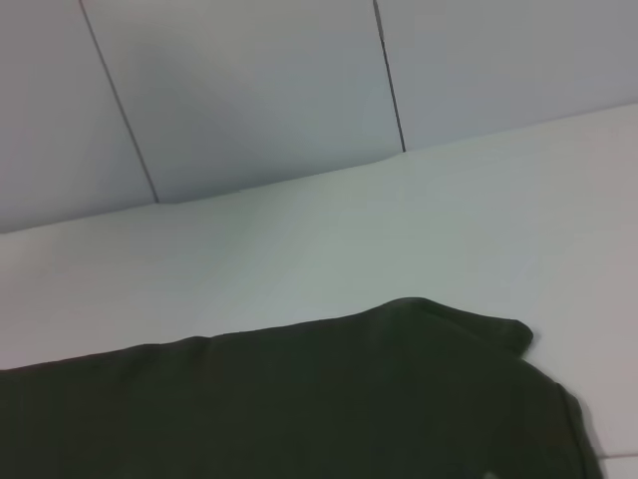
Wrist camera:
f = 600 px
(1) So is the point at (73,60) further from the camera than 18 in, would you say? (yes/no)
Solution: yes
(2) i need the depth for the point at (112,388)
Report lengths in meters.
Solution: 0.477 m, roughly.
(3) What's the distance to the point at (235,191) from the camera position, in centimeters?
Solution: 88.2 cm from the camera.
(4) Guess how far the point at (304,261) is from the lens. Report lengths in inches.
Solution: Somewhere near 23.9 in.
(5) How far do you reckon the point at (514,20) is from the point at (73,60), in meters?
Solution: Estimated: 0.594 m.
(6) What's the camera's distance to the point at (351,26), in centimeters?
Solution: Roughly 75.6 cm from the viewpoint.
